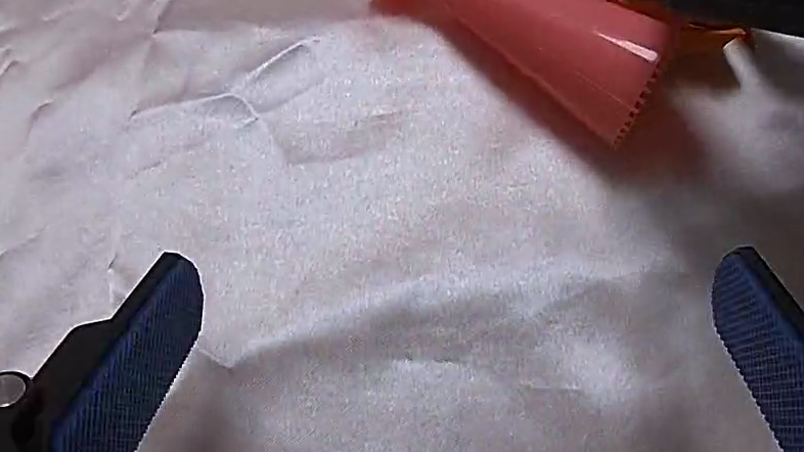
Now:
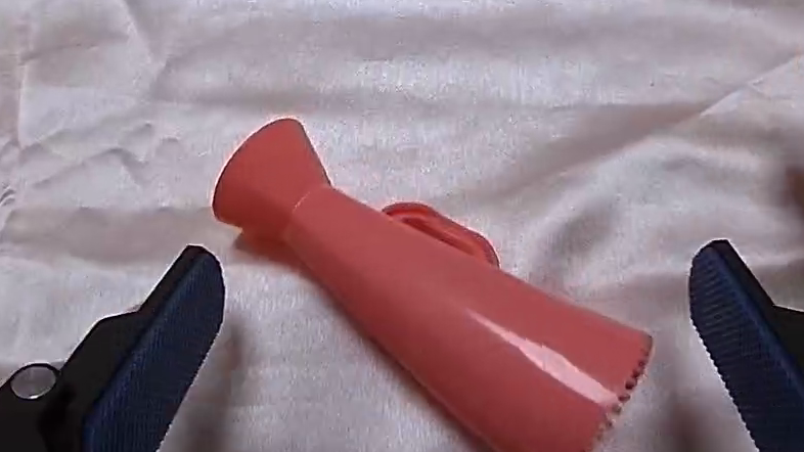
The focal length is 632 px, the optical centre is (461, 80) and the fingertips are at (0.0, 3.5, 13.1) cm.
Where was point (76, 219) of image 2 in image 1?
[234, 0]
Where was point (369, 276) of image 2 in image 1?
out of view
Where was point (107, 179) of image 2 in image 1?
out of view
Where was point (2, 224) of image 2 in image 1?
[162, 10]
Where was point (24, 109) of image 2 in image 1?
out of view
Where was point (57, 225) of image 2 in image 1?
[218, 5]
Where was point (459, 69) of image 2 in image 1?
out of view
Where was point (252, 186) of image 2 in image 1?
out of view
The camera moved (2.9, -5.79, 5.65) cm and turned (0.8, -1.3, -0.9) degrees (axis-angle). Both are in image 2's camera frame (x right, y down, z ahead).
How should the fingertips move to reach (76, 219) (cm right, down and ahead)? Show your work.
In image 1: (234, 0)
Lens distortion: too large to triangulate
Depth ~ 13.2 cm
Right of the camera ~ -9.5 cm
Down from the camera ~ 3.4 cm
Offset = (right, down, depth) - fingertips = (-9.5, 3.4, 13.2) - (0.0, 3.5, 13.1) = (-9.5, -0.1, 0.1) cm
If I closed now, would that point be between the fingertips? no
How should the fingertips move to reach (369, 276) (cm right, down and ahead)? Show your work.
In image 1: out of view, so can't triangulate
Depth ~ 11.4 cm
Right of the camera ~ -1.7 cm
Down from the camera ~ 3.7 cm
Offset = (right, down, depth) - fingertips = (-1.7, 3.7, 11.4) - (0.0, 3.5, 13.1) = (-1.7, 0.2, -1.7) cm
If I closed now, would that point be between the fingertips? yes
